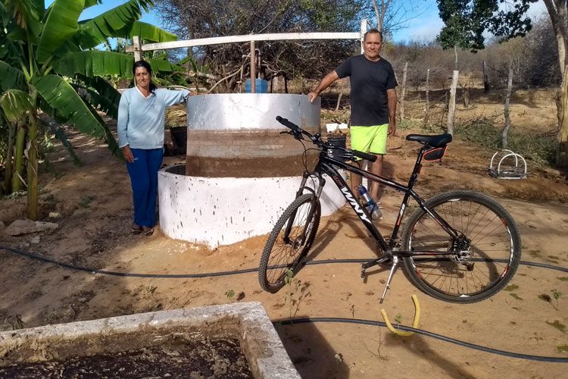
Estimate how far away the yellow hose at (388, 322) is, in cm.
289.1
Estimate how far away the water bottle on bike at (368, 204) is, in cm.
343.4
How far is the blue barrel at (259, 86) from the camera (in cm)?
516.8
